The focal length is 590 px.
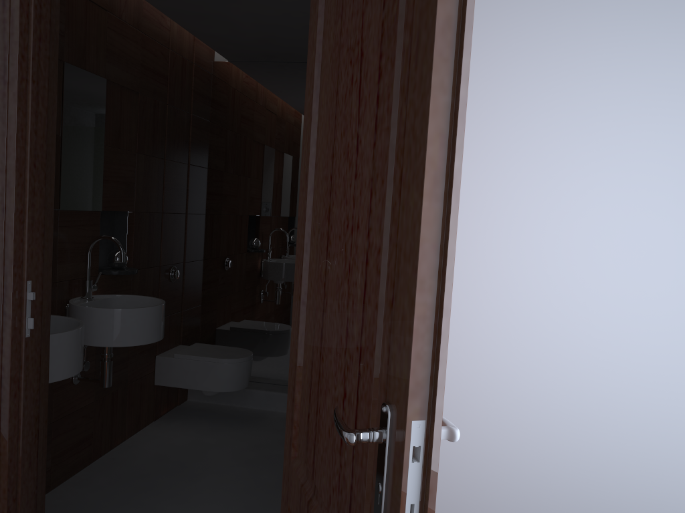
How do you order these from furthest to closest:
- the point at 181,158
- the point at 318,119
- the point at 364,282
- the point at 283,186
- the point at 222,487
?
the point at 283,186, the point at 181,158, the point at 222,487, the point at 318,119, the point at 364,282

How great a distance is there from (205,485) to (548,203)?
2284mm

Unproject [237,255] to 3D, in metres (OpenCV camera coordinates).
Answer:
(-0.73, -0.01, 4.09)

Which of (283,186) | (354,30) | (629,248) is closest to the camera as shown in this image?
(354,30)

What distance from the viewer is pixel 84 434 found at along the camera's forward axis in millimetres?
2903

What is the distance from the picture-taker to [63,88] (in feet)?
8.36

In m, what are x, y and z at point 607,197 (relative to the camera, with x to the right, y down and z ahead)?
(0.53, -0.12, 1.19)

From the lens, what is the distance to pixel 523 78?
1.20 m

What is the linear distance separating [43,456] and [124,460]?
159 centimetres

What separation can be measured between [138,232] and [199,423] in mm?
1235

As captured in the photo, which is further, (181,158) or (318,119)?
(181,158)

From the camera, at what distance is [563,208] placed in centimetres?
120

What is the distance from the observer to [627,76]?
3.83 ft

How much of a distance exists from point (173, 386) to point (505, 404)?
2.71m

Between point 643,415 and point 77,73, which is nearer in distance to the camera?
point 643,415

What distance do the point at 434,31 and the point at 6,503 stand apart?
1.47 meters

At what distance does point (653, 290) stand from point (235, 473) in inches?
93.4

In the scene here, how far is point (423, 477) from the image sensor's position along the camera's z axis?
62 centimetres

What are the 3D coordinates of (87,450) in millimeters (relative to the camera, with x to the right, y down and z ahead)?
(-1263, 962, 2936)

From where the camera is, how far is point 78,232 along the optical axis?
2.73 meters

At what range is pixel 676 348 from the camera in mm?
1180

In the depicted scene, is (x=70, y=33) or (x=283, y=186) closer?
(x=70, y=33)

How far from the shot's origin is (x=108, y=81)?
113 inches
